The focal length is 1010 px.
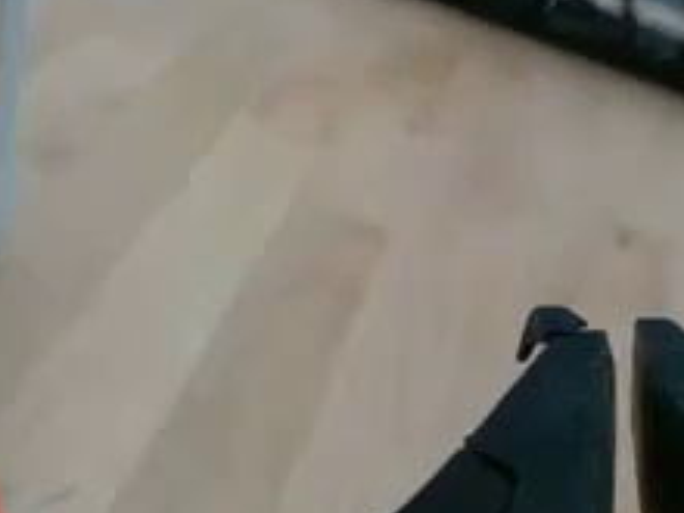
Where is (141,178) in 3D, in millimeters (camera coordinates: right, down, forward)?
(-85, -35, 459)

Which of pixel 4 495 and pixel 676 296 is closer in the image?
pixel 4 495

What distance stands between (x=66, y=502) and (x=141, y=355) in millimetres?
66

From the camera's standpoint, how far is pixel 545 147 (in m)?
0.58

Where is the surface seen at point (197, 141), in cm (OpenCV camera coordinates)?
(-6.6, -5.5, 49.5)

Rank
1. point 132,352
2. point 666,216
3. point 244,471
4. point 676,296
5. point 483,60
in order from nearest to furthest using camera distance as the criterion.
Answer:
1. point 244,471
2. point 132,352
3. point 676,296
4. point 666,216
5. point 483,60

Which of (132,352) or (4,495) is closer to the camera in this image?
(4,495)

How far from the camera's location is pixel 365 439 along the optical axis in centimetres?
36.9

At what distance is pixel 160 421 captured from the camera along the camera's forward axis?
35.6 centimetres

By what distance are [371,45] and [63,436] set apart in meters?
0.35

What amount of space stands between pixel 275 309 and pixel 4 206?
105mm

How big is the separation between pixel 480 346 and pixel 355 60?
0.24m

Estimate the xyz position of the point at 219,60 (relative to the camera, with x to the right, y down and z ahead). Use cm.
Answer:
(-6.4, -10.7, 56.1)

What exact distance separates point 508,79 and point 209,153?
23.5cm

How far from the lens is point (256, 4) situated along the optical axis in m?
0.63

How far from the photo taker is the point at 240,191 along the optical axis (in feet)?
1.54

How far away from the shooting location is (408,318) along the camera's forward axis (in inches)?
16.86

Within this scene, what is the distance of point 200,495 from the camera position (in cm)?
33.6

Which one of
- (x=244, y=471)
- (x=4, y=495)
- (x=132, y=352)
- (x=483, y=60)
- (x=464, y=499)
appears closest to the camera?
(x=464, y=499)

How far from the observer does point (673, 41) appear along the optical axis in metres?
0.70

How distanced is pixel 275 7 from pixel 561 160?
204 millimetres

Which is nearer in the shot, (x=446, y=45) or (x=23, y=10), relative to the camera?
(x=23, y=10)

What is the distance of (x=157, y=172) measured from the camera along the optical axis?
467 millimetres
